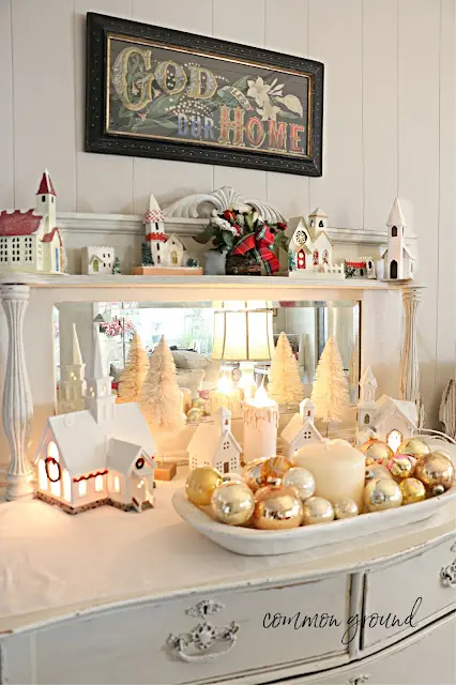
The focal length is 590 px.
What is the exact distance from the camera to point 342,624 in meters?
1.04

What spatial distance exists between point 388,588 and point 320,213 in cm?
97

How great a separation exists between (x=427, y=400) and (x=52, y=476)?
4.14 ft

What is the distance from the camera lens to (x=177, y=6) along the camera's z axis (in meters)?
1.52

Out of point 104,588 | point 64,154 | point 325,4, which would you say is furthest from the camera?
point 325,4

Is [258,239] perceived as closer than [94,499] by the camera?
No

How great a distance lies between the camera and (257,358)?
1.62m

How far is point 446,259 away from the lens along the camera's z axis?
6.43 feet

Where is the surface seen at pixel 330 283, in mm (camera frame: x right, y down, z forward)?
(277, -161, 1592)

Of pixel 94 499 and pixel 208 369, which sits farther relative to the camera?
pixel 208 369

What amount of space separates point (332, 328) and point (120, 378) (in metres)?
0.63

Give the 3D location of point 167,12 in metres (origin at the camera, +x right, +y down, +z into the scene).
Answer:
(-0.16, -0.85, 1.51)

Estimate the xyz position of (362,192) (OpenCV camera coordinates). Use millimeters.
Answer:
(411, -460, 1793)

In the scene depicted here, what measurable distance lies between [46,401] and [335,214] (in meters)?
0.98

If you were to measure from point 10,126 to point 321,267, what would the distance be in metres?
0.85

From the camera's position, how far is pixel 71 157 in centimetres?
143

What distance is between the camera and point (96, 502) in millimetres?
1252

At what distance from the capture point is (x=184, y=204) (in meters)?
1.53

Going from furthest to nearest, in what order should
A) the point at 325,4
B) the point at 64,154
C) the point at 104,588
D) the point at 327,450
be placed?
the point at 325,4, the point at 64,154, the point at 327,450, the point at 104,588

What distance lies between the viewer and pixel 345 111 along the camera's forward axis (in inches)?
69.6

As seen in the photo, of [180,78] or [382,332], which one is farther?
[382,332]

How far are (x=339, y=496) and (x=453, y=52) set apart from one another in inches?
62.6

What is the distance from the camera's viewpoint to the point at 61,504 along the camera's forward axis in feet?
4.08
